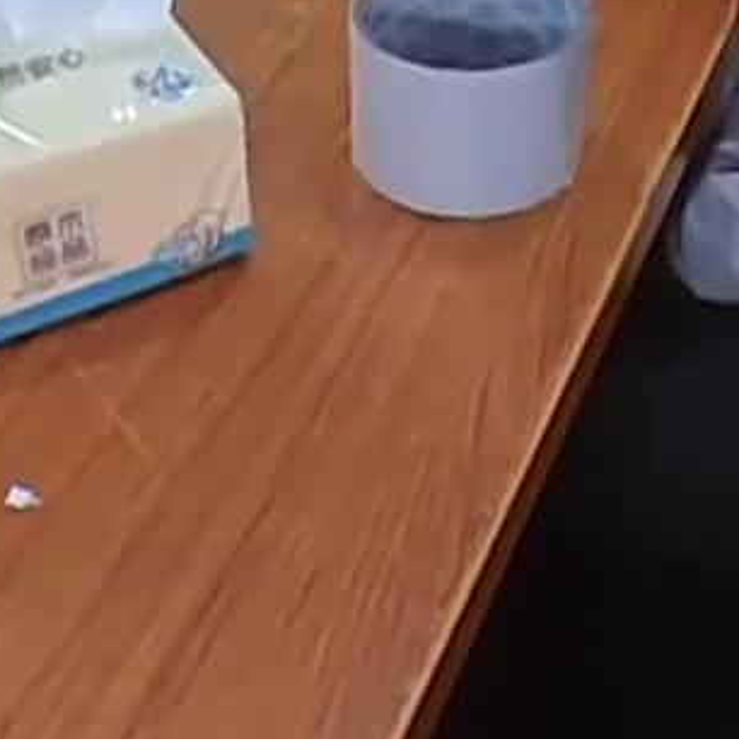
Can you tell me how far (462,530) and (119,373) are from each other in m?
0.123

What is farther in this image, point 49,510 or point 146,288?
point 146,288

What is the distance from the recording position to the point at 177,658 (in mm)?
436

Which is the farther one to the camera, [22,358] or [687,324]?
[687,324]

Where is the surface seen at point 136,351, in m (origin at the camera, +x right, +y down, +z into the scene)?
(-0.075, -0.006, 0.520)

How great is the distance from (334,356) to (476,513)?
3.21 inches

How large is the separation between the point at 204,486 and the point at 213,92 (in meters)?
0.121

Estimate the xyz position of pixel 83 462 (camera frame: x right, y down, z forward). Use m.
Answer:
(-0.085, 0.028, 0.484)

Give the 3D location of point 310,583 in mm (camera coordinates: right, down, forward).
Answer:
(-17, 60, 456)

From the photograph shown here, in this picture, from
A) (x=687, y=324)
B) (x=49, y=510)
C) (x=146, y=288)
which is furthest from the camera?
(x=687, y=324)

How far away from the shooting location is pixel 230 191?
1.719ft

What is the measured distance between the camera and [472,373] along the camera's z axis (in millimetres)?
514

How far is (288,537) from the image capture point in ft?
1.535

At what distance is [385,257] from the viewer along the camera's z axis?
556 millimetres

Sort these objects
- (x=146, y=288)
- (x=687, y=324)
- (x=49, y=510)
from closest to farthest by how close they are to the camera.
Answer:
1. (x=49, y=510)
2. (x=146, y=288)
3. (x=687, y=324)

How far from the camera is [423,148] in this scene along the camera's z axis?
1.888 ft

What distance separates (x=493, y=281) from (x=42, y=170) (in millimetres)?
157

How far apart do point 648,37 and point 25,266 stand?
31.5 centimetres

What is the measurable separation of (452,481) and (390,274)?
0.099 m

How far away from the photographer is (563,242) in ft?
1.829

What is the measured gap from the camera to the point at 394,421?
49.8cm

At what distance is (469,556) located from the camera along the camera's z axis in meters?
0.461
